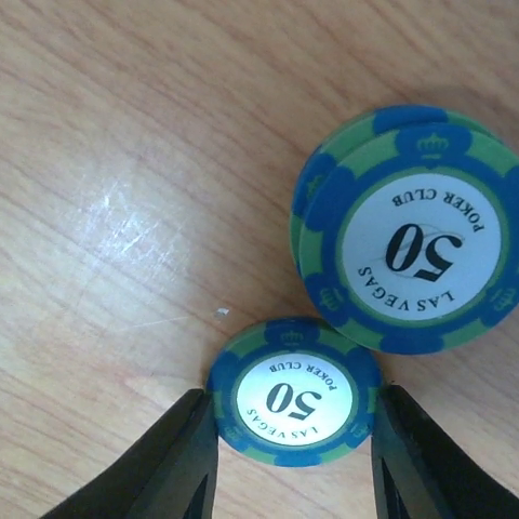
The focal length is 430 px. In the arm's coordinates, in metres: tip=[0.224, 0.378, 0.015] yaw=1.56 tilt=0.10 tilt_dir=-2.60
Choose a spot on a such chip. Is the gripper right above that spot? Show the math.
Such chip: at (293, 386)
Going straight down, the gripper lands at: (292, 409)
Error right in the image ≈ 0.001 m
Error up in the image ≈ 0.011 m
Image right, in the arm's axes = (cos(yaw), sin(yaw)) = (cos(1.56), sin(1.56)) = (0.011, 1.000)
Image up, in the arm's axes = (-sin(yaw), cos(yaw)) = (-1.000, 0.011)
Move = error right × image right + error up × image up = 0.001 × (0.011, 1.000) + 0.011 × (-1.000, 0.011) = (-0.011, 0.001) m
Goal = tip + move = (0.224, 0.378) + (-0.011, 0.001) = (0.213, 0.379) m
Length of the move = √((-0.011)² + 0.001²) = 0.011 m
Lined up (within 0.02 m)? 0.011 < 0.02, so yes
